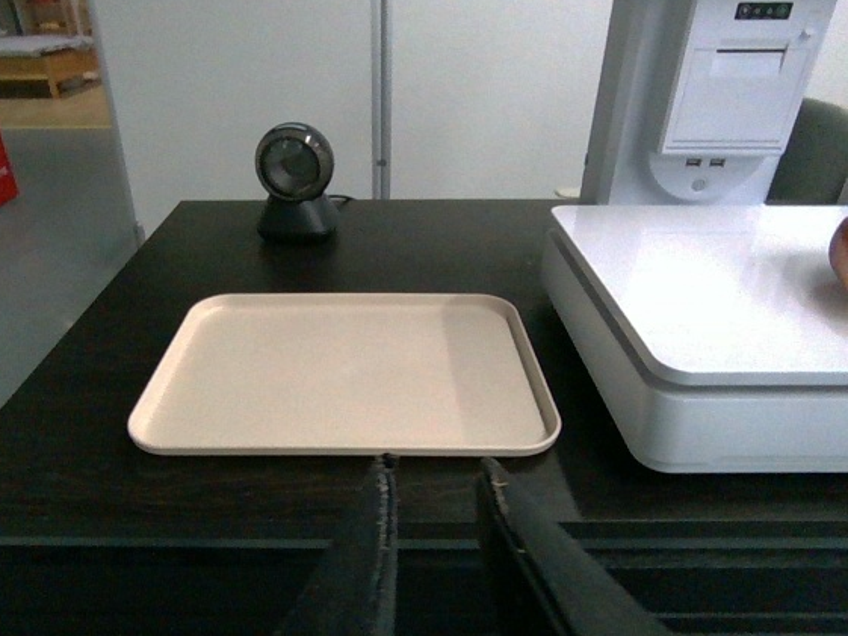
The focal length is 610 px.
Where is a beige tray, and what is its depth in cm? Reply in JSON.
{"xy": [262, 373], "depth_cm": 49.8}
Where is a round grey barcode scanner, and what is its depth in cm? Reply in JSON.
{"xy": [295, 156], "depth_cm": 70.1}
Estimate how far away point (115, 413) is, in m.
0.46
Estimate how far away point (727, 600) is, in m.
0.37
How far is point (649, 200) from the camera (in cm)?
65.3
